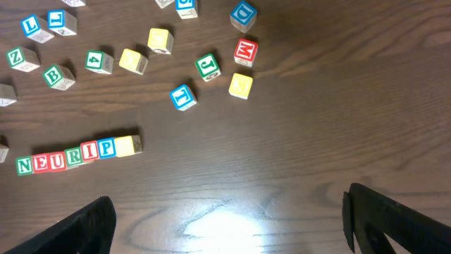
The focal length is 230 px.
[request] To shift the view from the blue block located at x=106, y=144 toward the yellowish cube located at x=242, y=81, should the camera pan right or left?
[reply] right
[request] If the yellowish cube located at x=242, y=81 were pushed toward the right edge of the photo, would it get horizontally farther from the blue block located at x=106, y=144?
[reply] yes
[request] After turning this image 90 degrees to the right, is the yellowish block located at x=127, y=144 in the bottom or top half?
[reply] top
